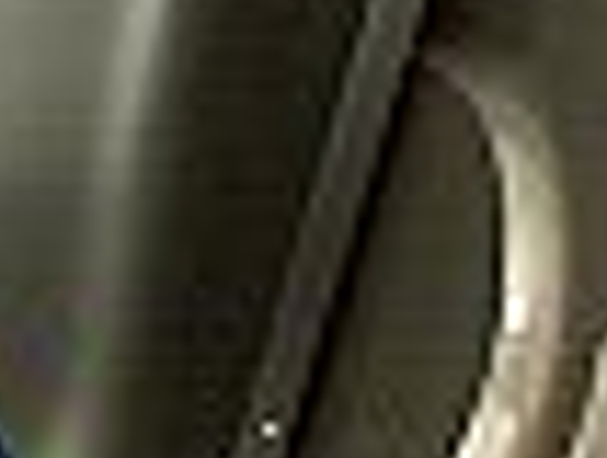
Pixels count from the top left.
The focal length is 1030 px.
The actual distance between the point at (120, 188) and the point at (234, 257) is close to 3.0 cm.
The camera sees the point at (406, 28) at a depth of 20.9 cm.
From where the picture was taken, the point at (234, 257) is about 22.2 cm away.
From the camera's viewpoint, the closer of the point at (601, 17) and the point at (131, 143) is the point at (601, 17).
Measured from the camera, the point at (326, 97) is 21.2 cm away.
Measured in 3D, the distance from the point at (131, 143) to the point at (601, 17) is 9.6 cm.
